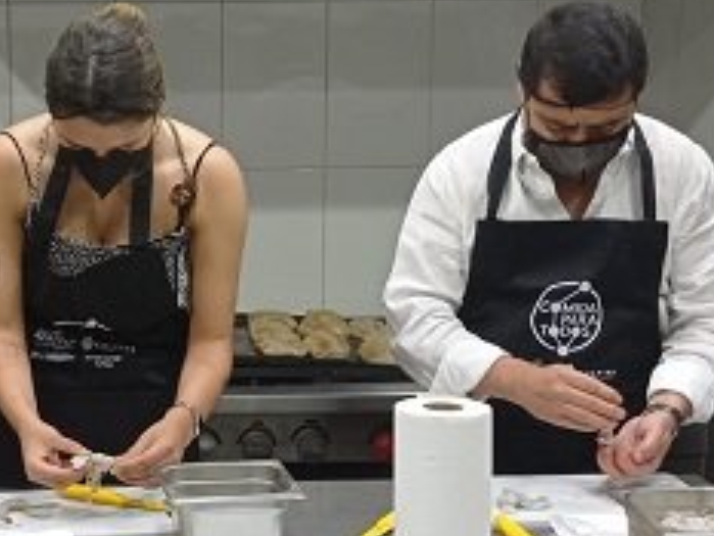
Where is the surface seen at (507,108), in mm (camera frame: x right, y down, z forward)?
(346, -378, 3190)

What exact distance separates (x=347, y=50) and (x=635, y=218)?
1.16m

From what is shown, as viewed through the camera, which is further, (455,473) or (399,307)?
(399,307)

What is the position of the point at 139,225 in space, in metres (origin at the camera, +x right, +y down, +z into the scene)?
(-0.34, -0.07, 2.03)

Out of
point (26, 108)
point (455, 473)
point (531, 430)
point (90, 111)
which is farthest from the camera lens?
point (26, 108)

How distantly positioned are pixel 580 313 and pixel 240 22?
129 cm

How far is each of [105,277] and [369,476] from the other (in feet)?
2.86

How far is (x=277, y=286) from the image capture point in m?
3.17

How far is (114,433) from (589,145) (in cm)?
87

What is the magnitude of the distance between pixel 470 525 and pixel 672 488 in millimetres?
344

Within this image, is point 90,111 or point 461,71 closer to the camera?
point 90,111

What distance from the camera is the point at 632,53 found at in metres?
2.00

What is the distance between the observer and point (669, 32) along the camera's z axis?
10.3 feet

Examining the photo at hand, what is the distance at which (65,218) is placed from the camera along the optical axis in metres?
2.05

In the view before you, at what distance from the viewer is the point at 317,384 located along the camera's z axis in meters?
2.64

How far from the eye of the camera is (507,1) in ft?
10.4

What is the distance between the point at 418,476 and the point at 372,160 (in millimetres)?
1702

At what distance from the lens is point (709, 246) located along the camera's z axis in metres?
2.17

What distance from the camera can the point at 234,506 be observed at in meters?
1.53

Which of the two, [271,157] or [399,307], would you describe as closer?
[399,307]

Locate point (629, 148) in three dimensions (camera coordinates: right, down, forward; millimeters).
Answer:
(420, -189, 2156)

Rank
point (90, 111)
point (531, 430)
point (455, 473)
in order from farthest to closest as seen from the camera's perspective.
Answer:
point (531, 430), point (90, 111), point (455, 473)

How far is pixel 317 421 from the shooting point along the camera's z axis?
256 centimetres
